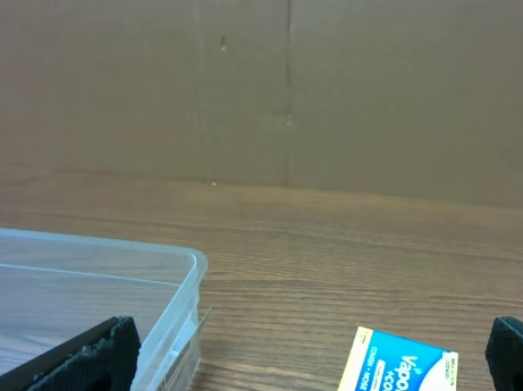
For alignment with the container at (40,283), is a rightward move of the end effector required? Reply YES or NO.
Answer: NO
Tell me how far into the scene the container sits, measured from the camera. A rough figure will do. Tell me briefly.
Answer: Its depth is about 33cm.
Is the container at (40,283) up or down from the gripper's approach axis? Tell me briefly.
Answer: Move down.
